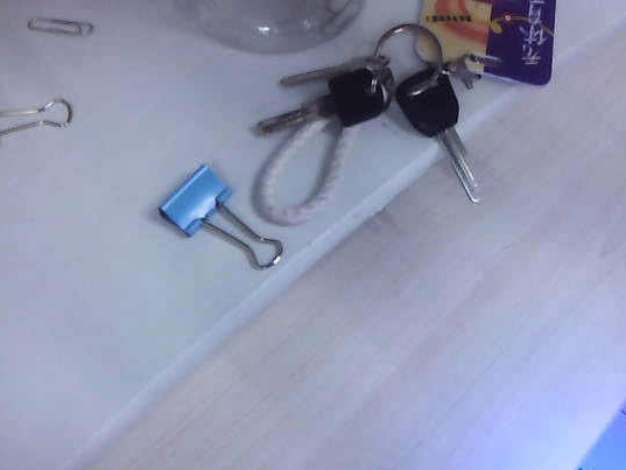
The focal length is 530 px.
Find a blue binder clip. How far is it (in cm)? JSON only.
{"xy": [190, 207], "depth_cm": 20.6}
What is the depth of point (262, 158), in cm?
22.6
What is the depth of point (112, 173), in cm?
21.5
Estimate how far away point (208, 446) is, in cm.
24.0
